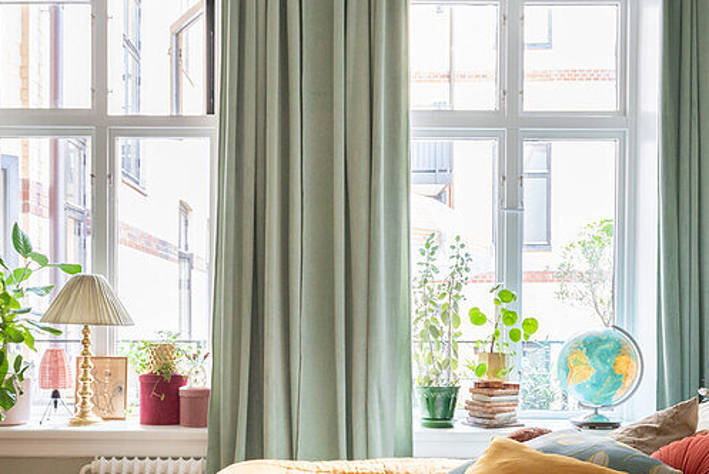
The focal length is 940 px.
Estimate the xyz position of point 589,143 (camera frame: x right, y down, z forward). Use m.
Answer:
(0.95, -0.37, 3.96)

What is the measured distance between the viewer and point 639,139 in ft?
12.8

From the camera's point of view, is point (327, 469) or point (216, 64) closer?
point (327, 469)

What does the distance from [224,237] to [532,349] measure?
133 centimetres

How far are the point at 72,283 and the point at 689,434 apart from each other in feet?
7.40

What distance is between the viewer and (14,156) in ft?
12.7

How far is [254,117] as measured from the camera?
3472mm

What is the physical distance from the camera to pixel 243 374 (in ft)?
10.9

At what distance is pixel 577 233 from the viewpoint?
154 inches

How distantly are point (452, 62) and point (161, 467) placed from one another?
199cm

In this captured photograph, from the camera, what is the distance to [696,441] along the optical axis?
185 cm

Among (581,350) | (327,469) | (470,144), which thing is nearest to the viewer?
(327,469)

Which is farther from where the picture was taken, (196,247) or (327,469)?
(196,247)

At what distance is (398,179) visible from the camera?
11.4ft

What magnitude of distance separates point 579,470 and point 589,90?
2.59 meters

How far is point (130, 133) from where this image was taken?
3.87 metres

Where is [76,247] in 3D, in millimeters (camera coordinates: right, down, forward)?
(-1139, 45, 3835)

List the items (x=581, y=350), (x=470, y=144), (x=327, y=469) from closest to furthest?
(x=327, y=469) < (x=581, y=350) < (x=470, y=144)

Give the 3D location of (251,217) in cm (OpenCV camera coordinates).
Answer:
(-37, -7, 343)

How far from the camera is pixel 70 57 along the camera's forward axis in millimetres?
3946

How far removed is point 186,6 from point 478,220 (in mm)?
1479

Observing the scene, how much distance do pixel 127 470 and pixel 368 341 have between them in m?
0.99

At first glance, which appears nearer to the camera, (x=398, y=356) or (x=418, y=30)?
(x=398, y=356)
